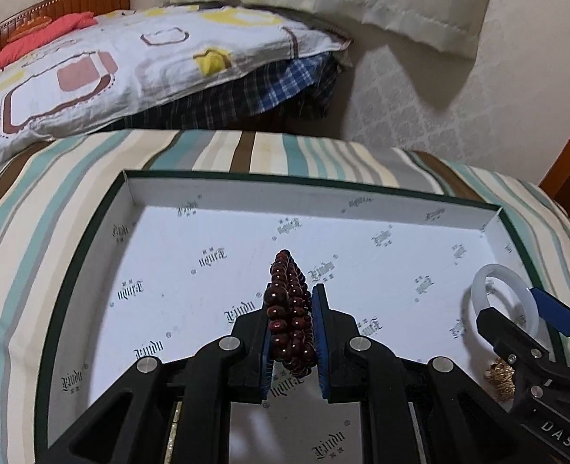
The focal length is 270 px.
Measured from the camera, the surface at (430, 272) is 18.0 cm away.
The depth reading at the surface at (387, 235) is 19.8 cm.
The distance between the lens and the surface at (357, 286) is 16.8 cm.
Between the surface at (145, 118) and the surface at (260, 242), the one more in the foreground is the surface at (260, 242).
